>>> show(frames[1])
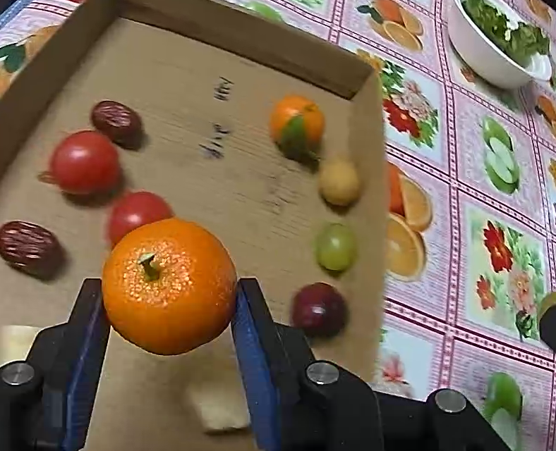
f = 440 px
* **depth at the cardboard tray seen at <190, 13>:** 28 centimeters
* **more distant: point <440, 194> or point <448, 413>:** point <440, 194>
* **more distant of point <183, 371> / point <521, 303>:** point <521, 303>
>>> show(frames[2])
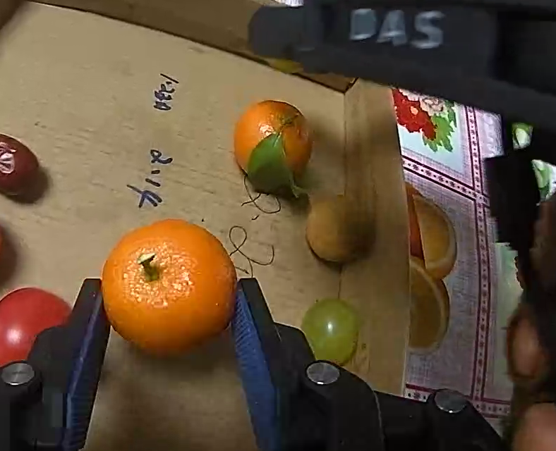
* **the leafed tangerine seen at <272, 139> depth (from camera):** 17 centimeters
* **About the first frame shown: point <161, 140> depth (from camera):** 24 centimeters
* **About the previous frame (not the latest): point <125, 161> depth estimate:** 23 centimeters
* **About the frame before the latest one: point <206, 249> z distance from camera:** 11 centimeters
